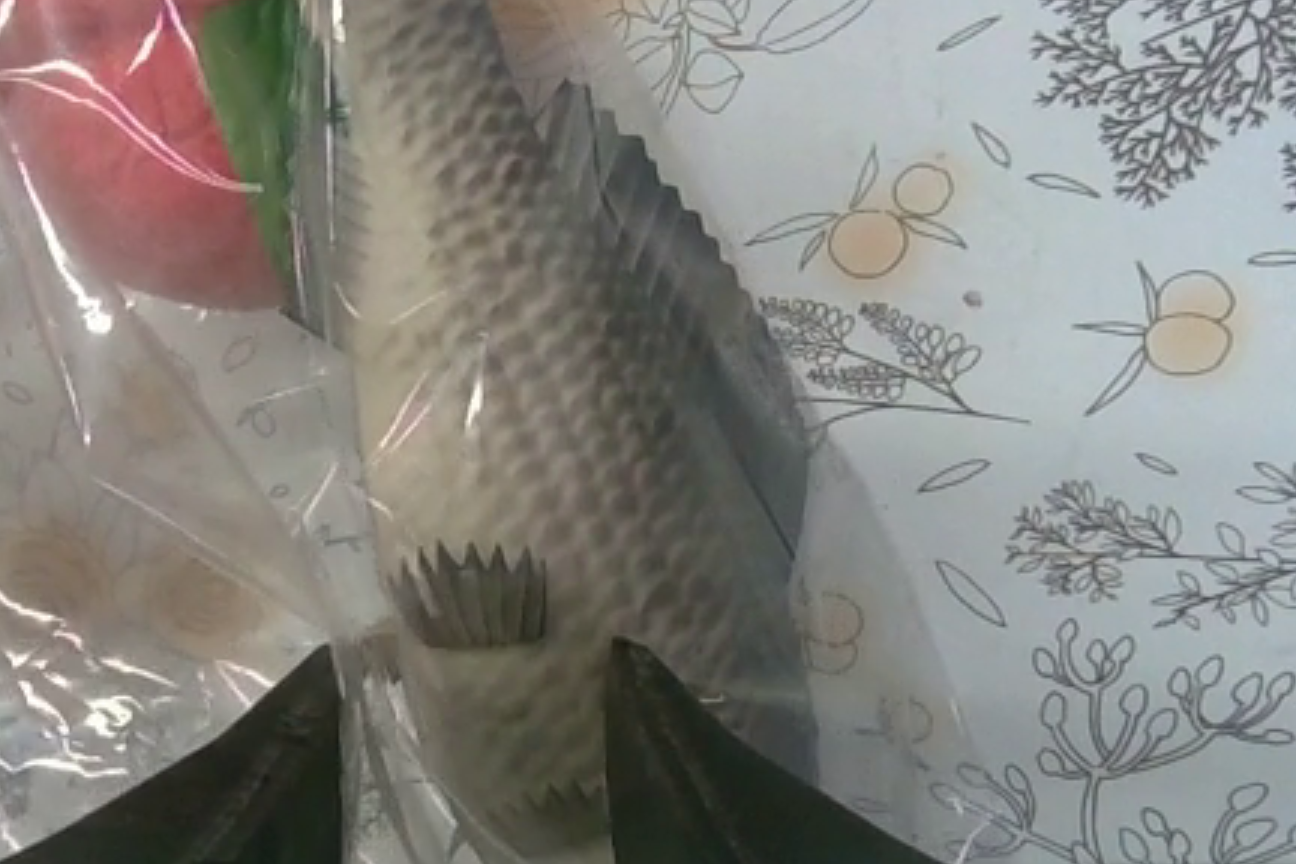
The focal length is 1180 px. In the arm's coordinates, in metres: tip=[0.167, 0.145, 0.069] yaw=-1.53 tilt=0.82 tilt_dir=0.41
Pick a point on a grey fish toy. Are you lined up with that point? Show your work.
Grey fish toy: pixel (493, 331)
Where the gripper would land, going straight down: (482, 674)
Error right in the image ≈ 0.002 m
Error up in the image ≈ 0.043 m
Image right, in the arm's axes = (cos(yaw), sin(yaw)) = (cos(-1.53), sin(-1.53)) = (0.041, -0.999)
Image up, in the arm's axes = (-sin(yaw), cos(yaw)) = (0.999, 0.041)
Move = error right × image right + error up × image up = 0.002 × (0.041, -0.999) + 0.043 × (0.999, 0.041) = (0.043, 0.000) m
New position = tip + move = (0.167, 0.145) + (0.043, 0.000) = (0.210, 0.145) m
Length of the move = √(0.043² + 0.000²) = 0.043 m
Lined up (within 0.02 m)? 0.043 ≥ 0.02, so no
